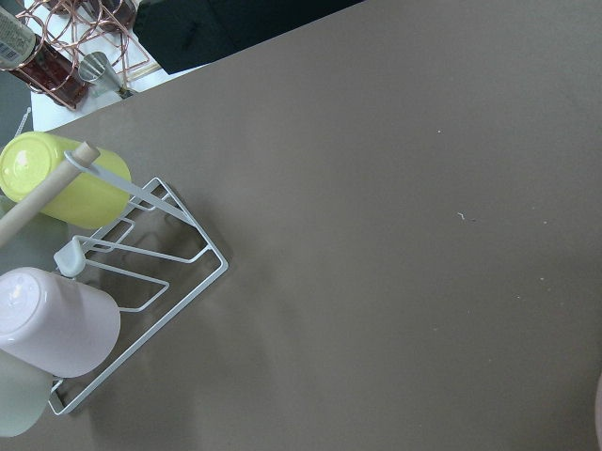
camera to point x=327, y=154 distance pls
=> 44.7 cm
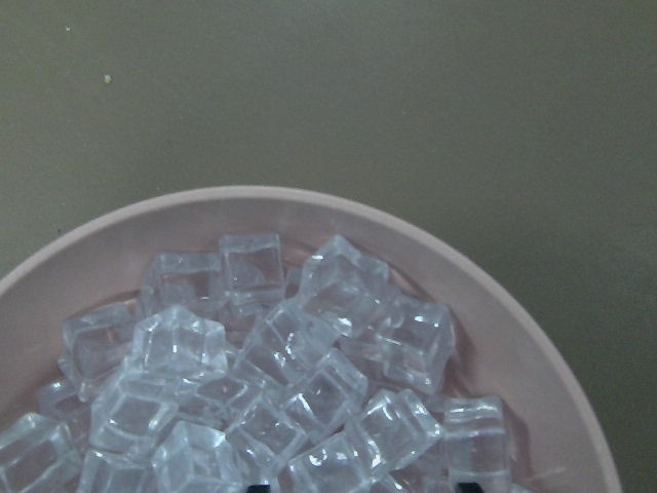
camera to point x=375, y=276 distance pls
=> 16.3 cm
